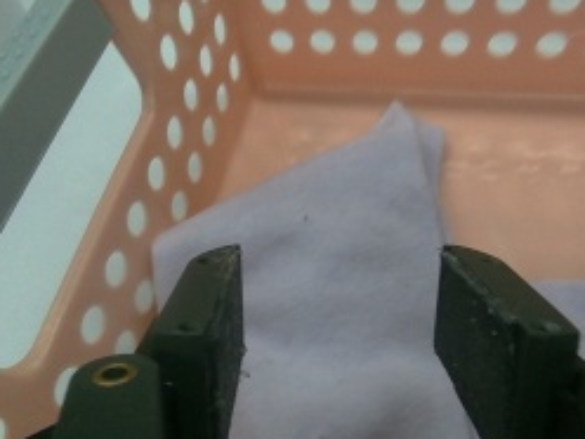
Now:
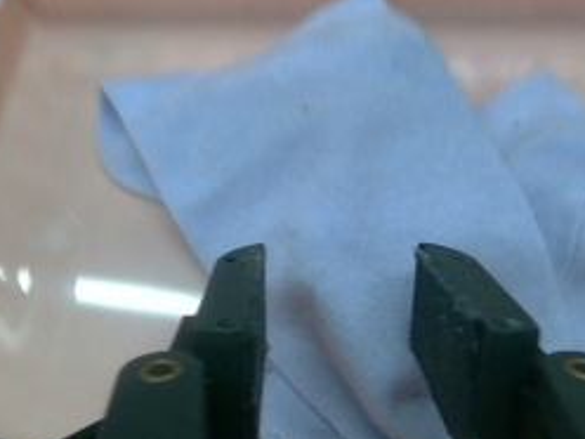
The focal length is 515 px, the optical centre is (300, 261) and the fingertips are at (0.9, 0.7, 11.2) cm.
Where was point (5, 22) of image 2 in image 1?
[238, 98]
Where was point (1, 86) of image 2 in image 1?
[230, 149]
